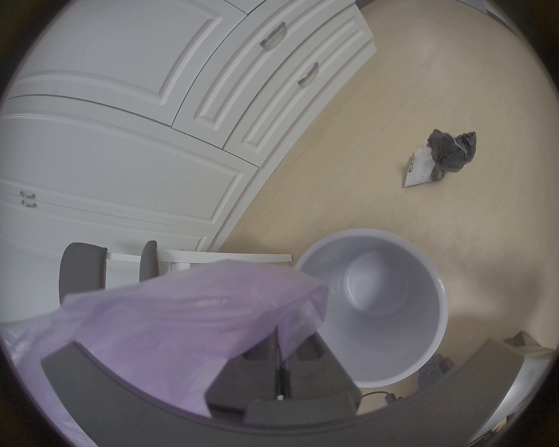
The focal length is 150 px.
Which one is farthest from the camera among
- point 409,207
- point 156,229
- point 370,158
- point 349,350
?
point 156,229

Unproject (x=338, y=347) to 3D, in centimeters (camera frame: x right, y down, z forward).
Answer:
(11.0, 22.9, 22.0)

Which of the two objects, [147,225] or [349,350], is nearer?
[349,350]

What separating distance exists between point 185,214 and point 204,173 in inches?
8.43

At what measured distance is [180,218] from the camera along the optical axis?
595mm

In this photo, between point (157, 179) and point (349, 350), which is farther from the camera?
point (157, 179)

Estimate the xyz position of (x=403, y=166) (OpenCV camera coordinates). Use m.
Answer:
(0.338, -0.157, 0.325)

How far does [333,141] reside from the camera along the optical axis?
48.3 centimetres

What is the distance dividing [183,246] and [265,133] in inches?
26.99

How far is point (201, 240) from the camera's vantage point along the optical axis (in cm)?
76.2

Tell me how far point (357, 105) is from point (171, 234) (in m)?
0.96

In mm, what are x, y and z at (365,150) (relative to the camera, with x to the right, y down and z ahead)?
(269, -227, 403)

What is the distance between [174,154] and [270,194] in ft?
1.36

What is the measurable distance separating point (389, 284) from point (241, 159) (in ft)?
2.06

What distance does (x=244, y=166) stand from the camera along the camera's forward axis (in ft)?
1.88

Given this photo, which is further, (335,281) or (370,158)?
(370,158)

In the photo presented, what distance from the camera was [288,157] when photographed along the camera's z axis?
62.4 centimetres

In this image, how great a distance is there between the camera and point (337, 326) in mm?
273

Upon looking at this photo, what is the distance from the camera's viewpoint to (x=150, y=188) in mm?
433

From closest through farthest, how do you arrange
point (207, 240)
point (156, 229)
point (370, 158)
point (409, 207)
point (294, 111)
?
point (409, 207) < point (370, 158) < point (294, 111) < point (156, 229) < point (207, 240)

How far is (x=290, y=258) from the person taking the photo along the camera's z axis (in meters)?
0.53

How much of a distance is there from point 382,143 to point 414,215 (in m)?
0.23

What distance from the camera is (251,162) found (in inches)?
22.76
